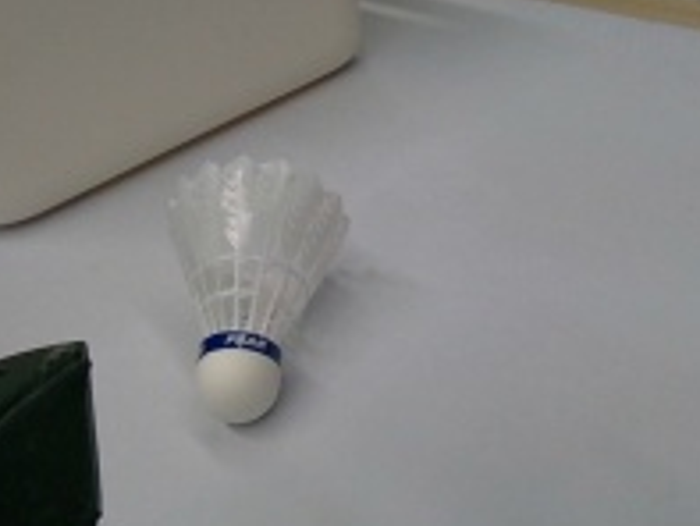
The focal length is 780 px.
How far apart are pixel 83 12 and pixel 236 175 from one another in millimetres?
138

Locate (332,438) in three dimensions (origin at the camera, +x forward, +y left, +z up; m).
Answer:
(0.228, 0.005, -0.053)

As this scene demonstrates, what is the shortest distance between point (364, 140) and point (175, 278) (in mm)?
121

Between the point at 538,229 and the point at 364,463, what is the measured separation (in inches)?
4.89

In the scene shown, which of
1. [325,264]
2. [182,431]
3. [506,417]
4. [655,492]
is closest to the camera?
[655,492]

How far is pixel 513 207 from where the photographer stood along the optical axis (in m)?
0.31

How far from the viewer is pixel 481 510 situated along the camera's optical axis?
0.20 metres

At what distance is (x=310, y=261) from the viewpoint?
25.7 centimetres

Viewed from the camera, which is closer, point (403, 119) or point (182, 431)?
point (182, 431)

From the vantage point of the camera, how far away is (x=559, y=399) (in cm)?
22.4

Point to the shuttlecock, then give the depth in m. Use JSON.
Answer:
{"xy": [250, 278], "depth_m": 0.244}

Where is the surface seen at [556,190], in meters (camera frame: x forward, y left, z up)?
(0.313, -0.084, 0.029)

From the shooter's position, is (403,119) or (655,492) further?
(403,119)

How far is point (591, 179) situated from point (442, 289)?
0.09 metres

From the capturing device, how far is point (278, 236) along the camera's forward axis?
0.25 m

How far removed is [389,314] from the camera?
0.27 meters

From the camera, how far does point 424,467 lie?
21.4 centimetres

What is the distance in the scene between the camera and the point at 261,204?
0.821 feet
